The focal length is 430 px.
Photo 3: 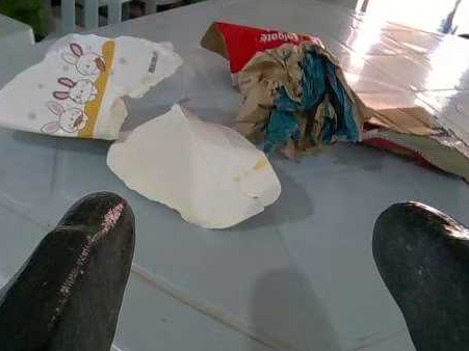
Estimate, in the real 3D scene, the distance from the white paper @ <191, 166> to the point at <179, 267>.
2.1 in
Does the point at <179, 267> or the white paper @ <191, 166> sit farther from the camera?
the white paper @ <191, 166>
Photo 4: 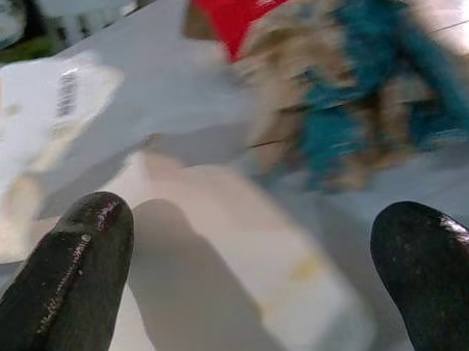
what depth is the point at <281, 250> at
4.2 in
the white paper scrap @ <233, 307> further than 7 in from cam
no
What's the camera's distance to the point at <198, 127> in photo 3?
8.8 in
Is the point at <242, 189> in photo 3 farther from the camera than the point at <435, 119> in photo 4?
yes
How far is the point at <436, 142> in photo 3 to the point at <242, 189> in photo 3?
5.8 in
